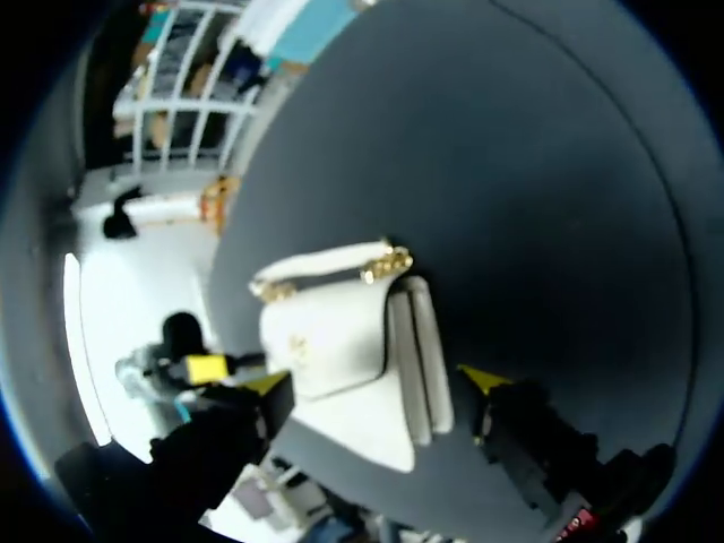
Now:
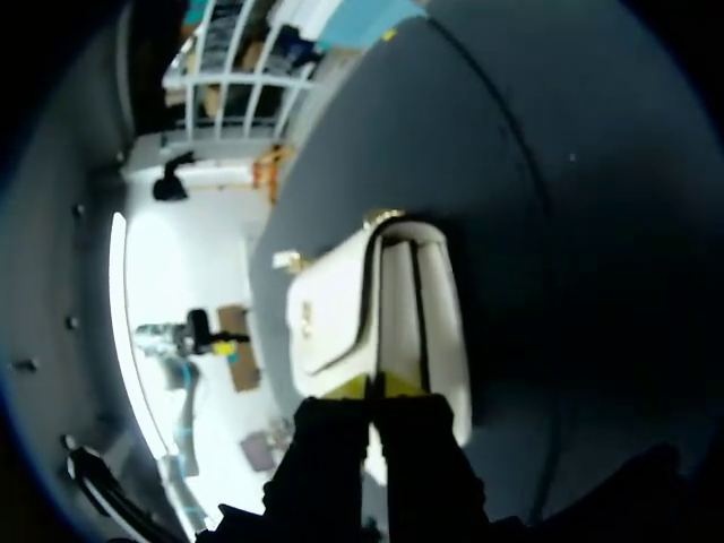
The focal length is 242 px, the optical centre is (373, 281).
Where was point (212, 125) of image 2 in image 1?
[158, 157]
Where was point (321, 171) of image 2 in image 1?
[315, 101]
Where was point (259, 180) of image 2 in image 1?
[206, 214]
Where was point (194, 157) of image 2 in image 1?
[141, 192]
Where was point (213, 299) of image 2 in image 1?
hidden
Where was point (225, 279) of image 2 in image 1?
hidden
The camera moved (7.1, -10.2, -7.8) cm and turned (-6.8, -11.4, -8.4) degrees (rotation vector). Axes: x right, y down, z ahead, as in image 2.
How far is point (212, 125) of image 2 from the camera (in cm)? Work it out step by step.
Same point in image 1: (158, 157)
Lens distortion: too large to triangulate
Estimated depth ≈ 243.6 cm
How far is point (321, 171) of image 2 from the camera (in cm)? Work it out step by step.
Same point in image 1: (315, 101)
Lens distortion: too large to triangulate
Estimated depth ≈ 27.5 cm
